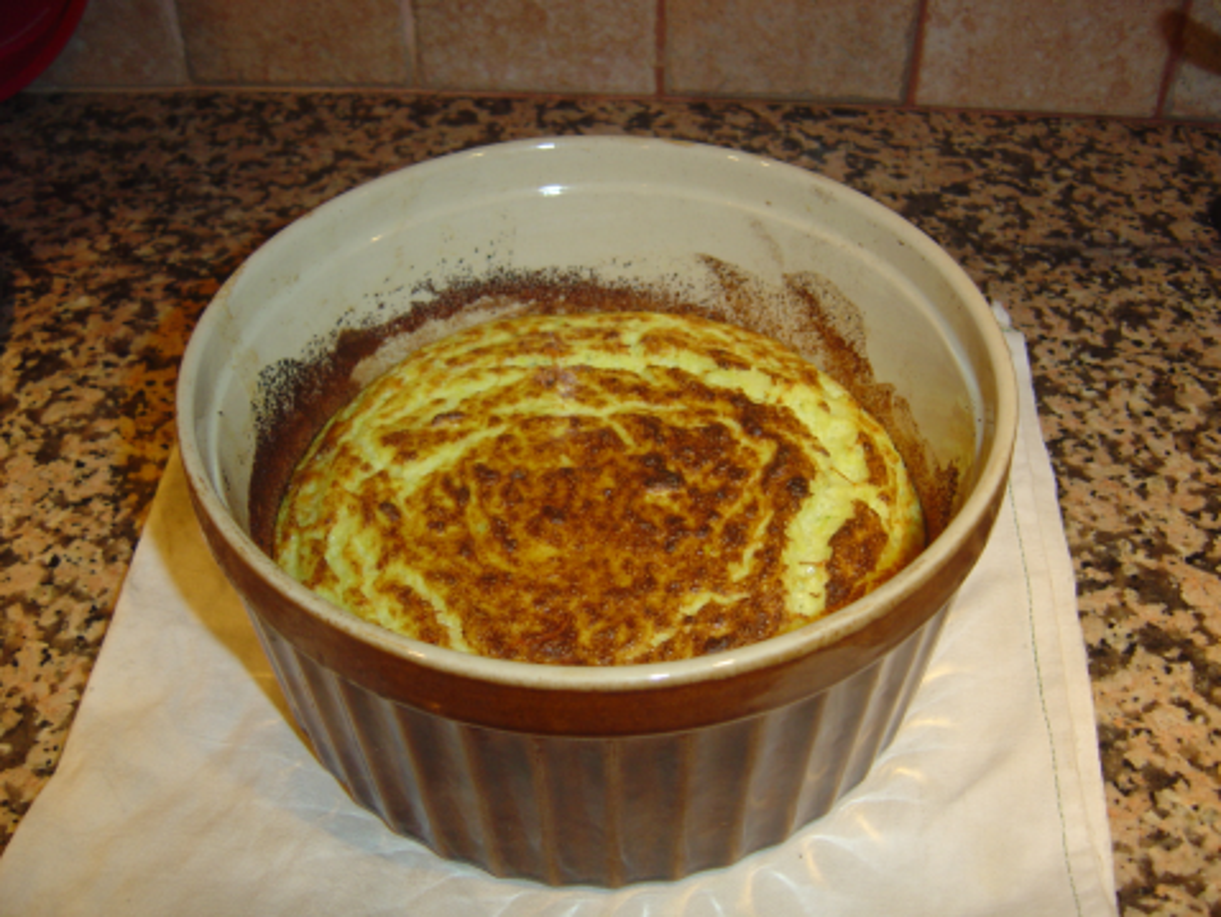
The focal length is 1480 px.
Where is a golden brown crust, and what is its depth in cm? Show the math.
Location: (593, 494)
Edges: (287, 504), (900, 484)
Size in the image = sqrt((900 - 287)^2 + (504 - 484)^2) = 613 px
True size: about 15.5 cm
Depth = focal length * true size / size in the image = 1480 * 15.5 / 613 = 37.4 cm
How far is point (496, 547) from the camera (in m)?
0.36
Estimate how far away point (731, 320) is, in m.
0.45
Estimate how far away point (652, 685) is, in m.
0.29
